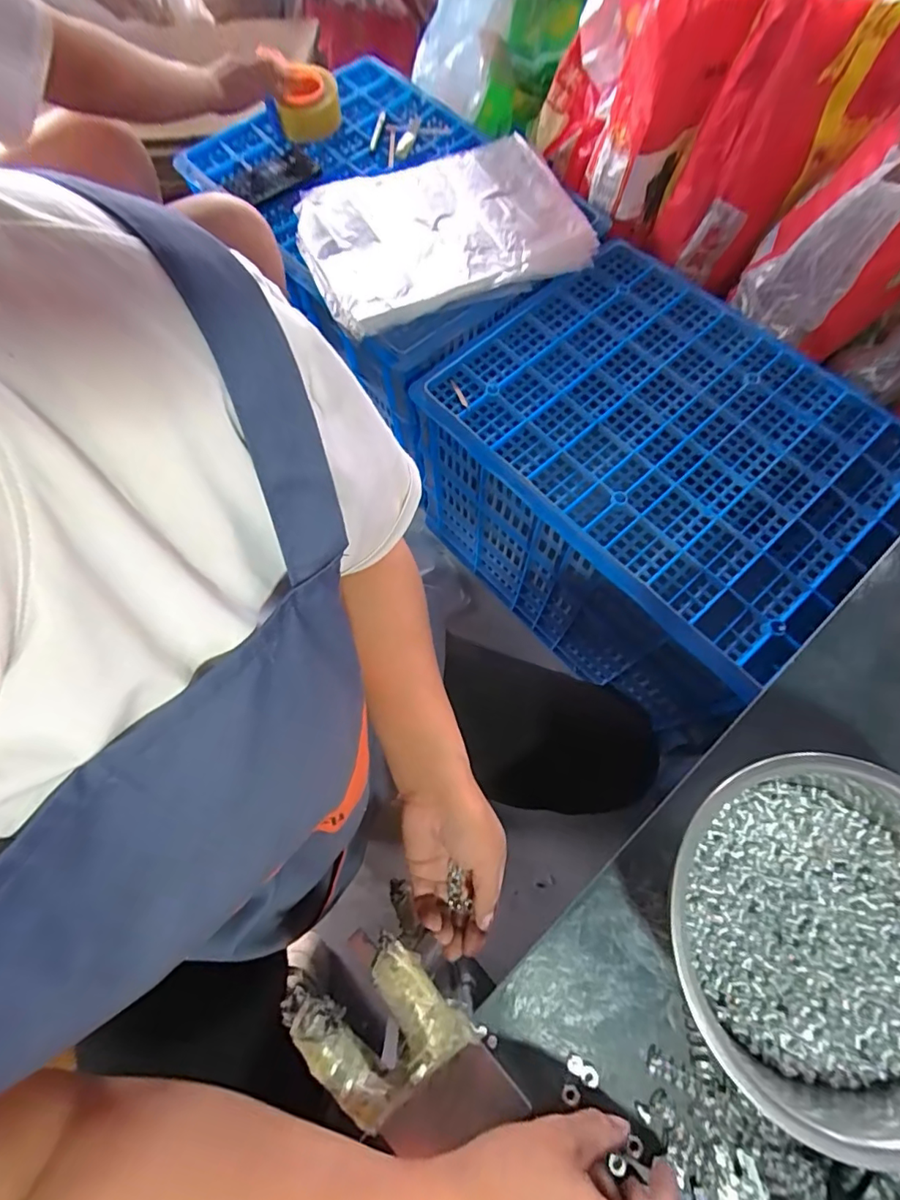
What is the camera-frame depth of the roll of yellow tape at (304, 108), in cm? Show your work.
Opposite edges: (308, 64), (308, 143)
Real size parallel to the image plane ≈ 14.6 cm
Size in the image = 143 − 64 = 79 px
Focal length ≈ 510 px
Distance from the camera = focal length × real size / size in the image = 510 × 14.6 / 79 = 94.3 cm
